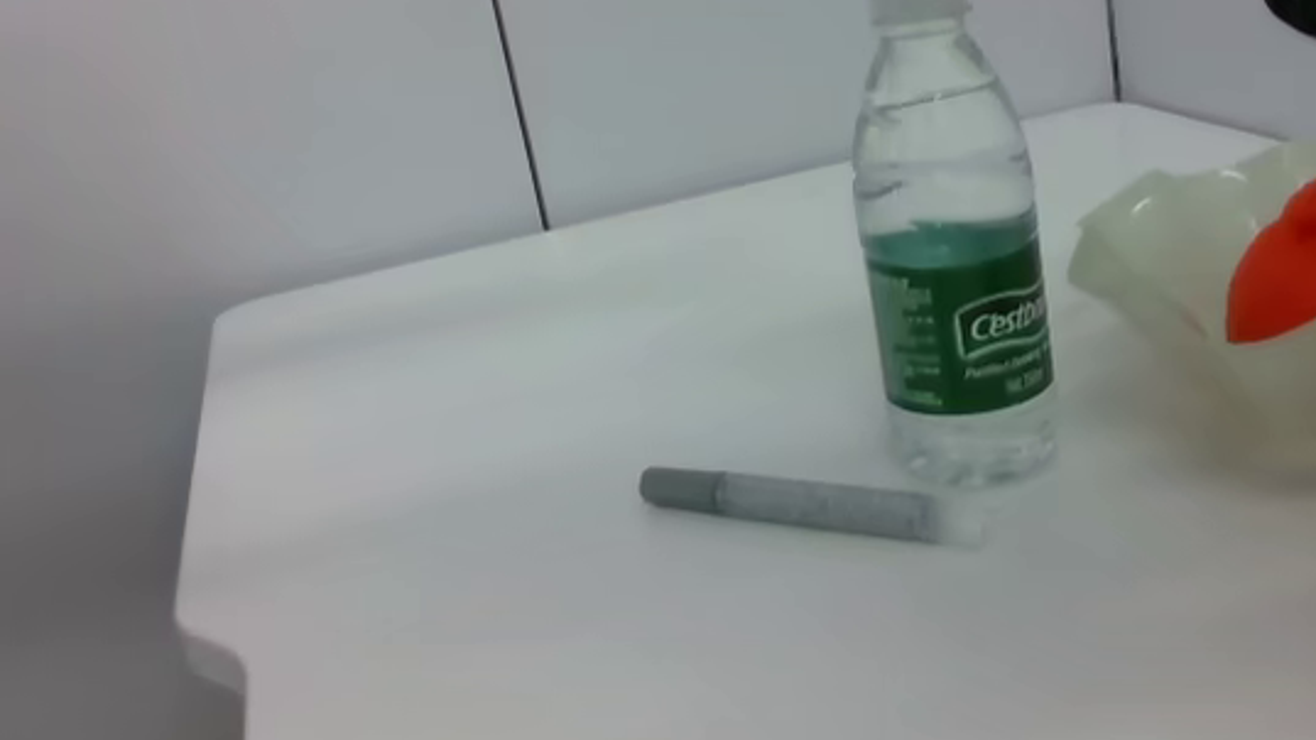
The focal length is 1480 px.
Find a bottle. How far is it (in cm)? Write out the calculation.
Location: (944, 175)
Edge pixels: (861, 234), (1034, 216)
Size in the image = √((1034 − 861)² + (234 − 216)²) = 174 px
True size ≈ 5.7 cm
Distance from the camera = focal length × true size ÷ size in the image = 1480 × 5.7 ÷ 174 = 48.5 cm
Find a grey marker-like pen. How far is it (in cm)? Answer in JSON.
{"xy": [721, 493], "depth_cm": 50.6}
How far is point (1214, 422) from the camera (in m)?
0.525
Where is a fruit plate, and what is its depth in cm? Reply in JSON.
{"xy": [1162, 248], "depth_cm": 59.3}
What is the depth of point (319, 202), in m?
0.883
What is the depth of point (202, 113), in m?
0.851
